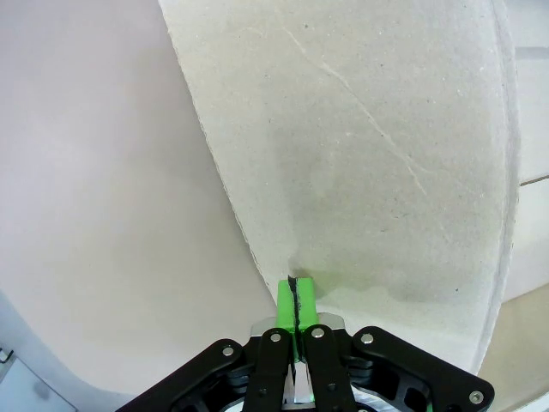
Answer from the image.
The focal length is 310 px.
### Depth-wise, the point at column 133, row 166 or the point at column 439, row 191: which comes first?
point at column 439, row 191

### How far from the point at column 439, row 191 is the point at column 133, row 98 (mm)? A rough figure will do. Just the number.
175

### So how far away from us is the point at column 297, row 130 in this picture (mm)? A rough figure will do. Just the number.
114

### From this vantage point, how far off is the point at column 528, row 202 (mm)? A rough figure will do. Just the number.
183

